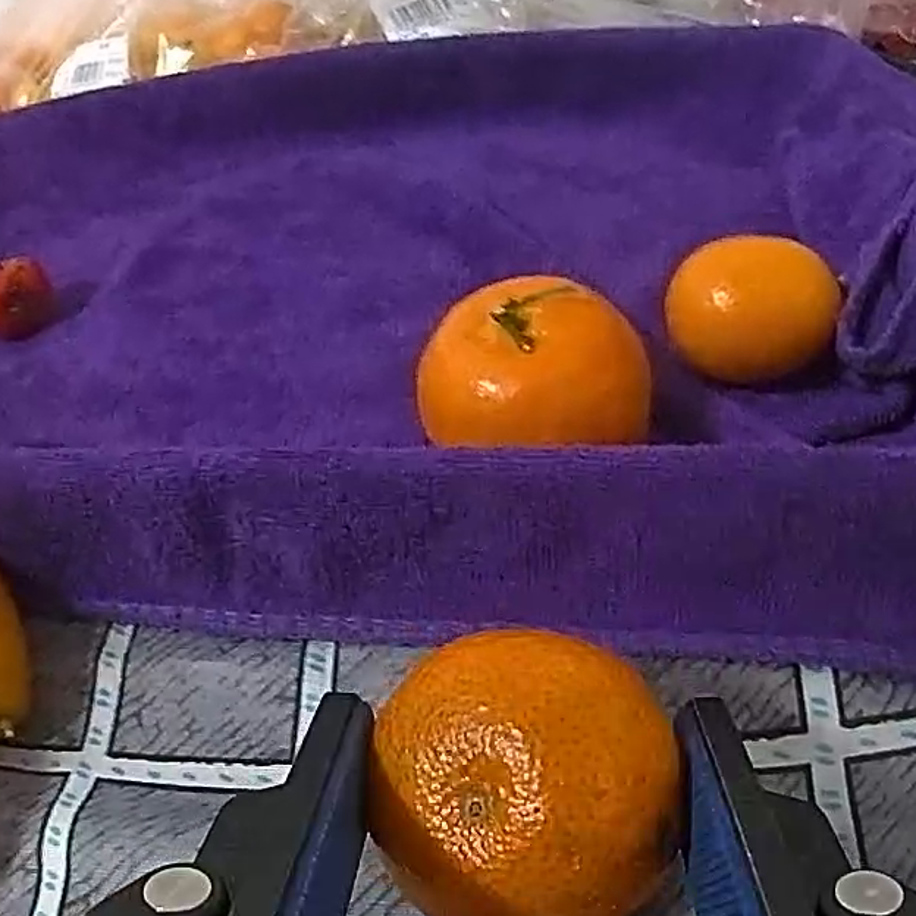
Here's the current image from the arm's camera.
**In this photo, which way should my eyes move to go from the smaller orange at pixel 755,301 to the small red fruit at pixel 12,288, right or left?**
left

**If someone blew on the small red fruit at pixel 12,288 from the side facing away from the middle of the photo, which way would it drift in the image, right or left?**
right

